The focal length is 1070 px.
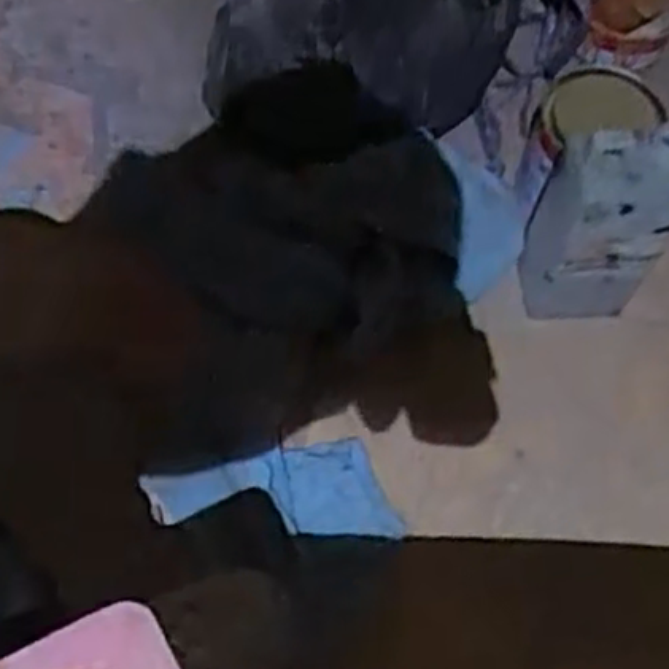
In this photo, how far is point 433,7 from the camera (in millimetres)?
891

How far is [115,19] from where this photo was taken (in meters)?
1.081

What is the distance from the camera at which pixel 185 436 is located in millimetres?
889

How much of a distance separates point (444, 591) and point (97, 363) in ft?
1.122

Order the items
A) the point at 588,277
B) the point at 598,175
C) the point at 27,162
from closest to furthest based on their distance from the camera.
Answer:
the point at 598,175 → the point at 588,277 → the point at 27,162

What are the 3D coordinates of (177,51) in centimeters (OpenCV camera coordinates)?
(-15.7, -28.1, 107.1)

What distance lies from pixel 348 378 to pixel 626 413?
0.232m

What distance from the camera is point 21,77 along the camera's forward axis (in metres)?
1.045

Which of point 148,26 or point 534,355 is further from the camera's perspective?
point 148,26

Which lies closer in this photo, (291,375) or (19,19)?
(291,375)

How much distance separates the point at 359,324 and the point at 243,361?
0.335 ft

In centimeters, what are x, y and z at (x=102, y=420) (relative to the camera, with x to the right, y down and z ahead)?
(-19.5, 7.2, 89.3)

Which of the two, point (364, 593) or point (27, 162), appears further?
point (27, 162)

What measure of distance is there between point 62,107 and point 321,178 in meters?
0.280

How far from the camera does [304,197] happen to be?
944 mm

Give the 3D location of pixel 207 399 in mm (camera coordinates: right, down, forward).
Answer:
(-107, 55, 897)

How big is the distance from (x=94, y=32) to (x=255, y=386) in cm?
42.3

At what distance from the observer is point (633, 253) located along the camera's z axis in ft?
2.812

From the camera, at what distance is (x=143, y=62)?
3.533ft

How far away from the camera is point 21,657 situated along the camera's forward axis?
1.250 ft

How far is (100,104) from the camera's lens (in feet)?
3.523

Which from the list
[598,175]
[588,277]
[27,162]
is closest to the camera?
[598,175]

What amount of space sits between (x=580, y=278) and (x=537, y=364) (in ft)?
0.285
